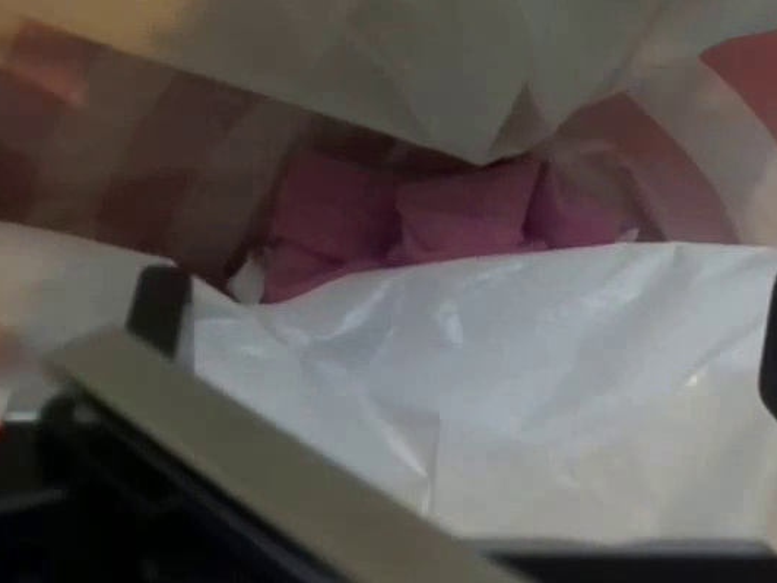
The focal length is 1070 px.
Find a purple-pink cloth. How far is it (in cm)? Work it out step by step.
Location: (364, 218)
Edge pixels: (271, 229), (558, 179)
Apparent size = sqrt((558 - 271)**2 + (229 - 179)**2) = 291 px
True size ~ 8.4 cm
Distance from the camera = focal length * true size / apparent size = 1070 * 8.4 / 291 = 30.9 cm
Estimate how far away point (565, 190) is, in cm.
30.4
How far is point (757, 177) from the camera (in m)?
0.297
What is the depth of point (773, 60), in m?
0.280
